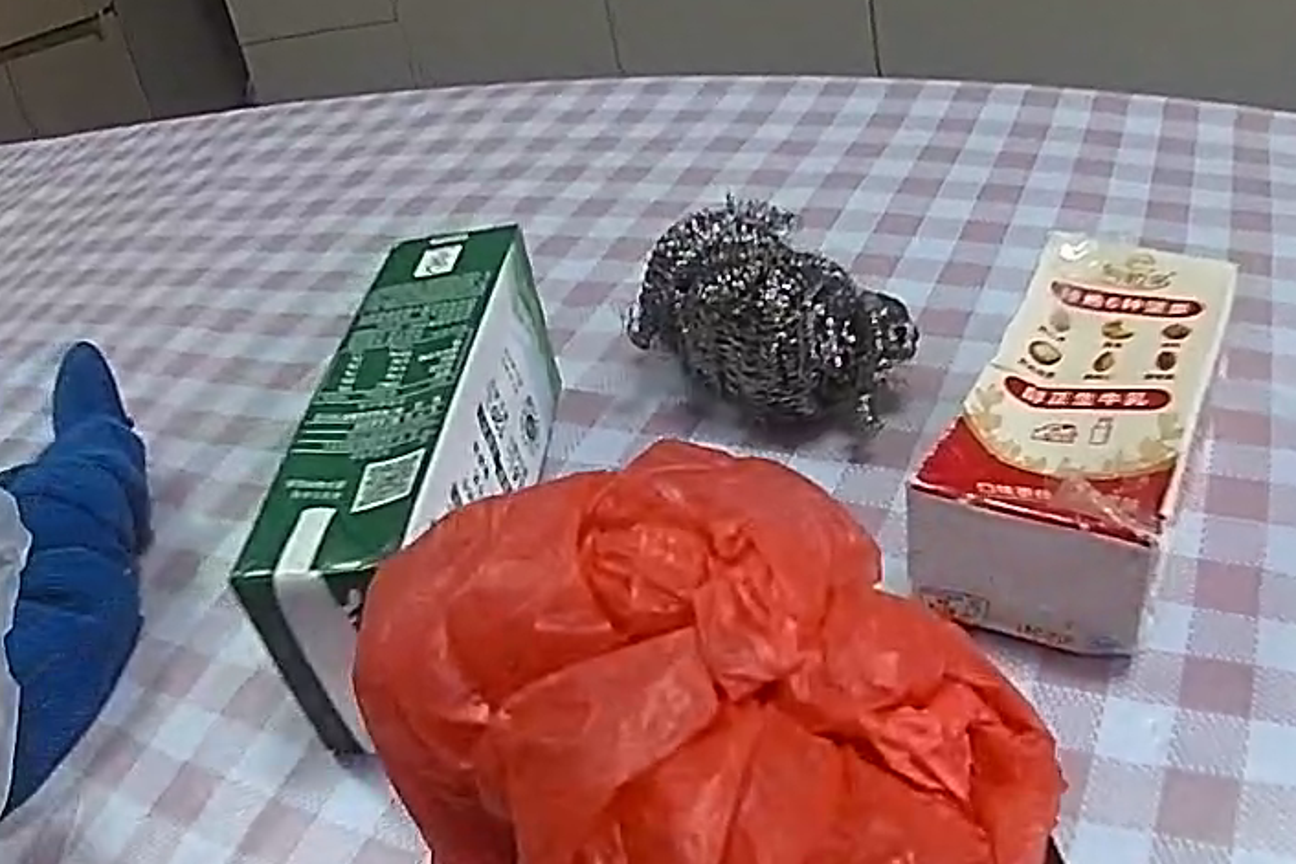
Q1. Which way should the wrist camera pan, left or right, to bring the blue cloth at column 81, row 547 to the middle of the image?
A1. Left.

Q2. If someone looks at a mirrored copy of this photo, which side, right or left, should they search for the red-and-white box at column 1072, row 437?
A2. Left.

